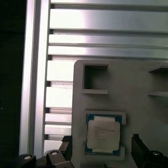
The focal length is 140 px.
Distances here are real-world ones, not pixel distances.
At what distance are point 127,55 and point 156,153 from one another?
0.142 metres

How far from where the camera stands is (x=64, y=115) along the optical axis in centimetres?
21.1

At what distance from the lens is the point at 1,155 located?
1078 millimetres

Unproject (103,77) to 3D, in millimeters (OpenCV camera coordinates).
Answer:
(28, -10, 201)

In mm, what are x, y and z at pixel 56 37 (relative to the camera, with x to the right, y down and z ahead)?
(-42, -72, 217)

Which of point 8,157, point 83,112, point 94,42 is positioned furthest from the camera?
point 8,157

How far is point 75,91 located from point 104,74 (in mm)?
49

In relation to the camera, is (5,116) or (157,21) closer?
(157,21)

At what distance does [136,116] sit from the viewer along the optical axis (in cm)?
19.4

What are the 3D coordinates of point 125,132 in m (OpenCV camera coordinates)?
(0.060, 0.069, 0.195)

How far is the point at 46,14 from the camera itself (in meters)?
0.218

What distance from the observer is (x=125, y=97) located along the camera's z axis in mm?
197

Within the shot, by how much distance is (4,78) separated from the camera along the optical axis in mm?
1095

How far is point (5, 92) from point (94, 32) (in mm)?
1081

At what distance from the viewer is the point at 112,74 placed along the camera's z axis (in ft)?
0.656

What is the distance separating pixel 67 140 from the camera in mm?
135

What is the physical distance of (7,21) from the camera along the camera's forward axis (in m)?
1.086

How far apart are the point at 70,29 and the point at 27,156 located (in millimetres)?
177

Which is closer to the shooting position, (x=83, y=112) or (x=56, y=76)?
(x=83, y=112)

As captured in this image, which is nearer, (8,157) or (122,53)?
(122,53)

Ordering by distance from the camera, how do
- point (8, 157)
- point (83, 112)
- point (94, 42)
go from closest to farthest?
point (83, 112)
point (94, 42)
point (8, 157)

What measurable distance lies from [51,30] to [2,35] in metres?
1.083

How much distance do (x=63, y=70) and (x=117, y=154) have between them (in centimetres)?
14.2
